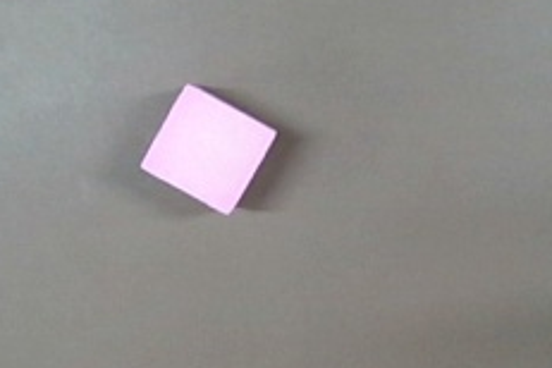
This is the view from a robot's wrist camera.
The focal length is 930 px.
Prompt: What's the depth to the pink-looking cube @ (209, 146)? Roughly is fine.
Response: 57 cm

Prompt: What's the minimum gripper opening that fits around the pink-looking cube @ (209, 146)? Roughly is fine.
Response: 6 cm

